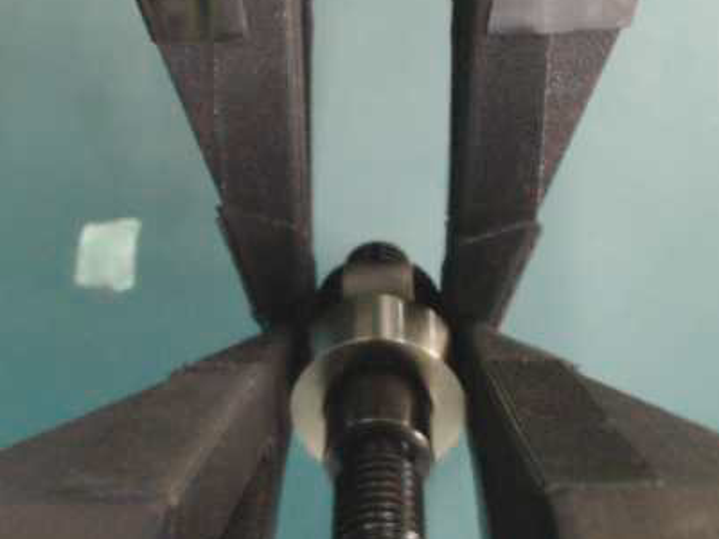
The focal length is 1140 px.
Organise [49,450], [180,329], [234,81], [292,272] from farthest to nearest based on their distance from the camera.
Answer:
[180,329] > [292,272] > [234,81] > [49,450]

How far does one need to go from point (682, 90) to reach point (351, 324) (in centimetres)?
16.5

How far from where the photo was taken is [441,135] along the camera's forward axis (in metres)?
0.27

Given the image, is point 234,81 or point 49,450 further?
point 234,81

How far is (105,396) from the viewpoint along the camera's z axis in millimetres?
232

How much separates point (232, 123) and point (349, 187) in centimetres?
12.9

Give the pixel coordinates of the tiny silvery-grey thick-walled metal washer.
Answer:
[380, 326]

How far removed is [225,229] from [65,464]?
0.171 feet

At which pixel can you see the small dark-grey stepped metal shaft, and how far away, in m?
[380,502], 0.137 m

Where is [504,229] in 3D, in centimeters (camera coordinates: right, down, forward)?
(1.8, -0.5, 14.0)

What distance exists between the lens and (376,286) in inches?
6.51

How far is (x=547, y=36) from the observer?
0.13 metres

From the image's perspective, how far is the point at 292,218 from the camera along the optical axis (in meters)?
0.14

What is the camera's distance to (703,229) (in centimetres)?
27.1

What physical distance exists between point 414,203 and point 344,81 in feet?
0.12

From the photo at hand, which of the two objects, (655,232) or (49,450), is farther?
(655,232)

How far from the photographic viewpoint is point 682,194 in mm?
275

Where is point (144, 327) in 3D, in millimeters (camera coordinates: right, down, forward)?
(-45, 12, 240)

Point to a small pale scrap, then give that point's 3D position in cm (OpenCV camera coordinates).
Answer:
(108, 254), at (-5.3, -0.3, 24.7)

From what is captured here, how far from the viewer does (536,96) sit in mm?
132
